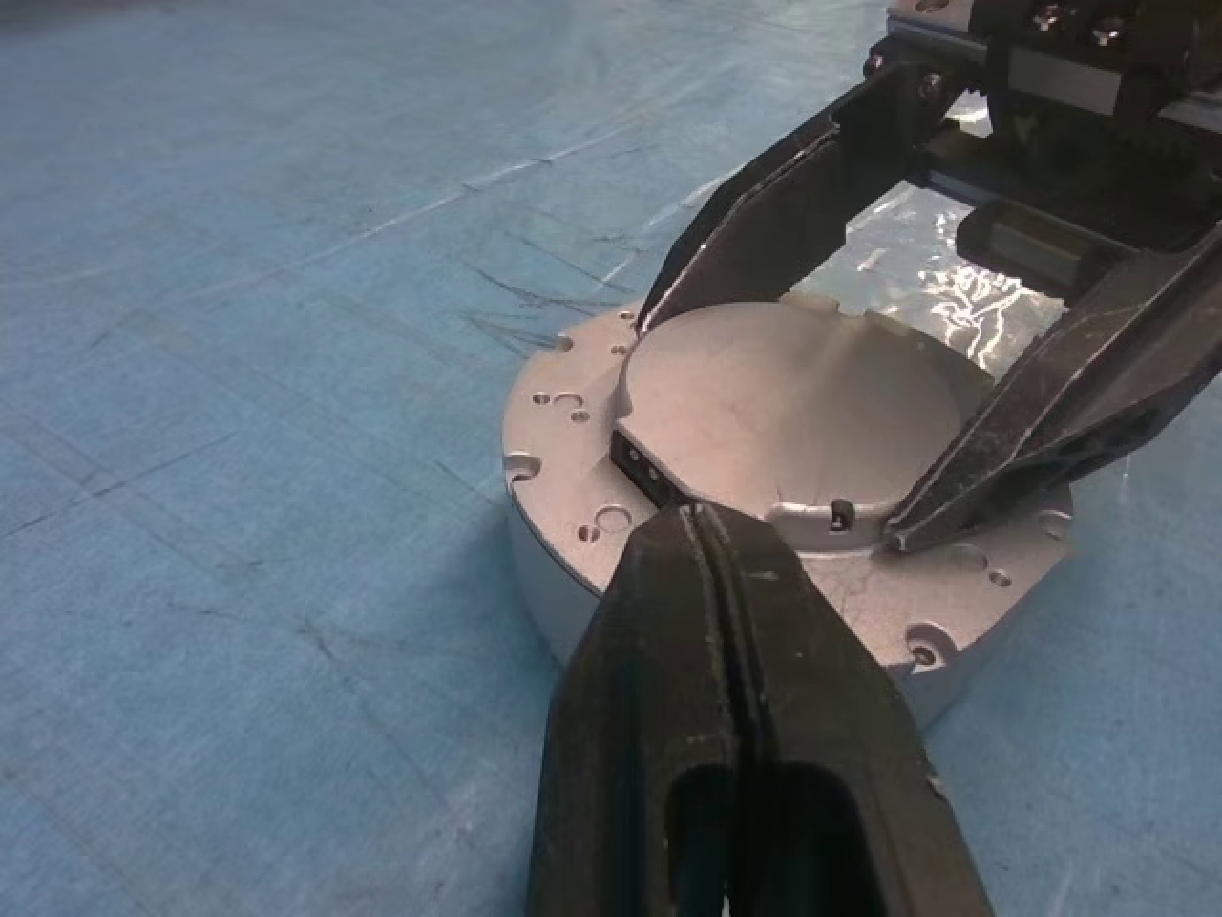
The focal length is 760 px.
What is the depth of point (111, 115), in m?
0.270
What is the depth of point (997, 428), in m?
0.100
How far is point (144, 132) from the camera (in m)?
0.263
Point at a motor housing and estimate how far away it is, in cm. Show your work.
Position in the image: (571, 490)
Edge pixels: (505, 446), (1067, 542)
Size in the image = sqrt((1067 - 505)**2 + (542 - 446)**2) = 570 px
Real size ~ 8.5 cm
Depth = focal length * real size / size in the image = 760 * 8.5 / 570 = 11.3 cm
